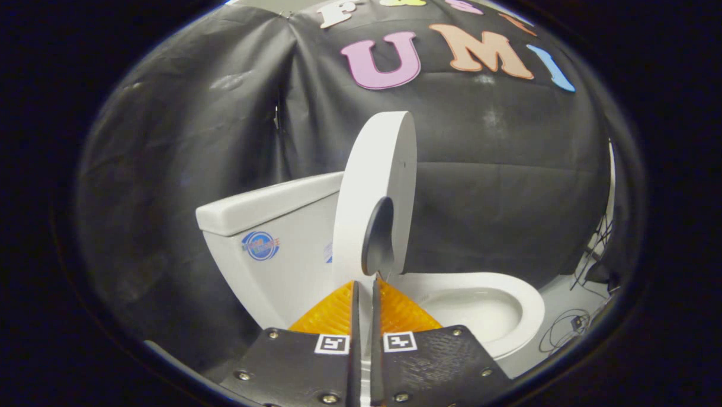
- depth separation pixel (458, 164) to pixel (433, 224): 8 centimetres
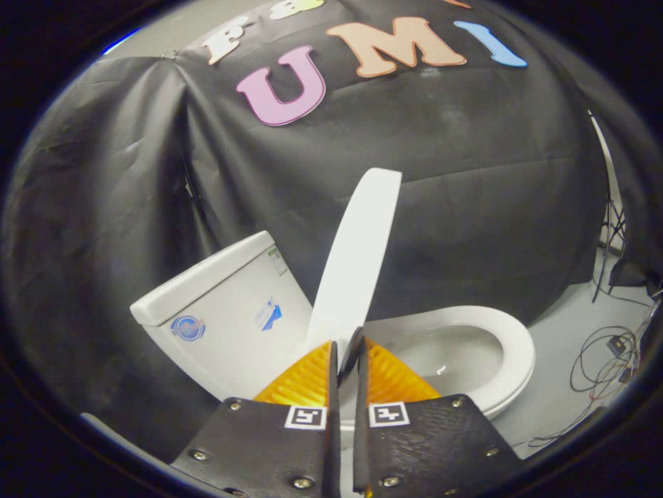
- depth separation pixel (448, 215) to pixel (285, 216): 11 centimetres
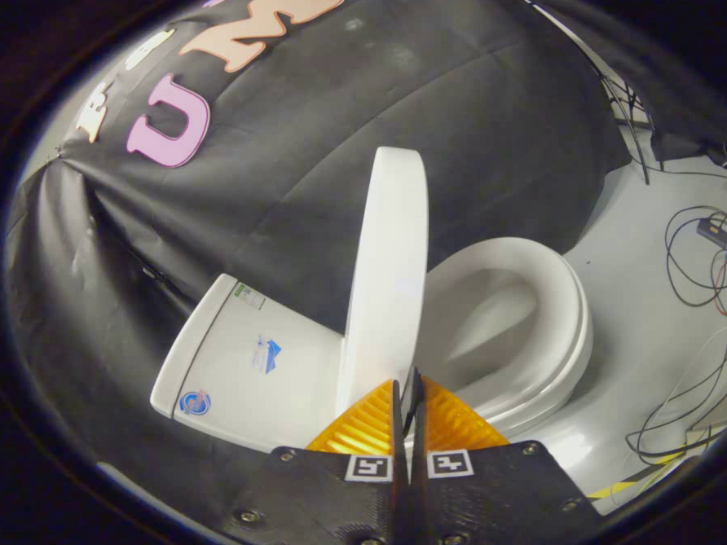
- depth separation the tank at (232, 361) to the black cloth wall at (330, 125): 9 centimetres
